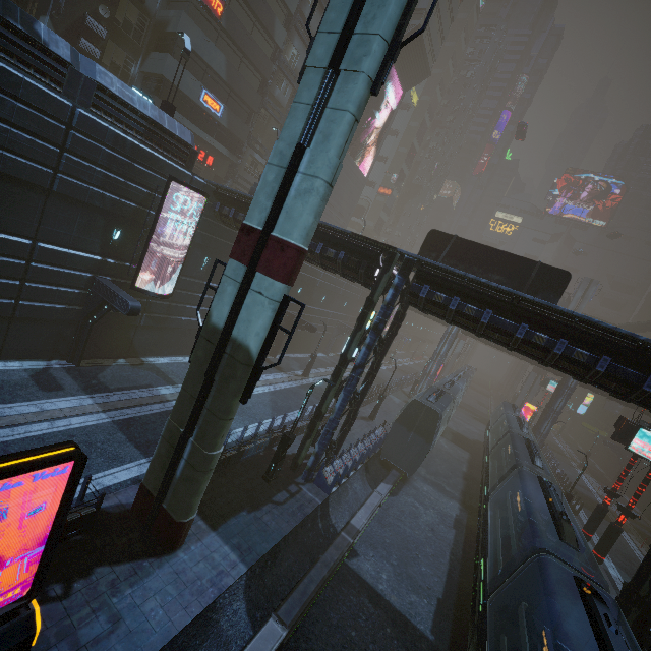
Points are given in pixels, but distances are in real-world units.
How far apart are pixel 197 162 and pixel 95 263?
20.0 m

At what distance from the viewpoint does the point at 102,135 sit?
14.6 metres

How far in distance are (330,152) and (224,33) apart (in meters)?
27.4

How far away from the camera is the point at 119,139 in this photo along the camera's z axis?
49.8ft

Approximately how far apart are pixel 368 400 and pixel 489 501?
14586 millimetres

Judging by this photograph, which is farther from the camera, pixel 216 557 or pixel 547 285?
pixel 547 285

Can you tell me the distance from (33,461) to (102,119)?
15.6m

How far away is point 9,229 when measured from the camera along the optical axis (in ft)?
44.6

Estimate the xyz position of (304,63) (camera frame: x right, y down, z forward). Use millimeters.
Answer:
(-590, -7412, 9211)

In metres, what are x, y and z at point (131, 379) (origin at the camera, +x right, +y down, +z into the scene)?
(-10.97, 3.08, 18.42)

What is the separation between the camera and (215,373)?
966 centimetres

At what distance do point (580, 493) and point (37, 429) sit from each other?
4506 cm

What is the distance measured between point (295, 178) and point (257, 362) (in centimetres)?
516

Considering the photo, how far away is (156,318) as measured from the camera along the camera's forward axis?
20875 millimetres

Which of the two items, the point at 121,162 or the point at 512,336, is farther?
the point at 121,162

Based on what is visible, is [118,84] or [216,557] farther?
[118,84]

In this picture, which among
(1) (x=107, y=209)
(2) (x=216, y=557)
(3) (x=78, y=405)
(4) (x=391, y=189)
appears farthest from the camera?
(4) (x=391, y=189)

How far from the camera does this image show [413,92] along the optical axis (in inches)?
2820

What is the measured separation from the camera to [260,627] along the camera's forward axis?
9.62 m

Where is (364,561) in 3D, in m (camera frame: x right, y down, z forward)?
(1.75, 10.59, 14.57)

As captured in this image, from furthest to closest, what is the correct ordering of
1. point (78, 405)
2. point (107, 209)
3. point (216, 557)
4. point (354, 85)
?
1. point (107, 209)
2. point (78, 405)
3. point (216, 557)
4. point (354, 85)

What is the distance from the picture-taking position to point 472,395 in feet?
236

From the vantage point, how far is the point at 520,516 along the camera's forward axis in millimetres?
14641
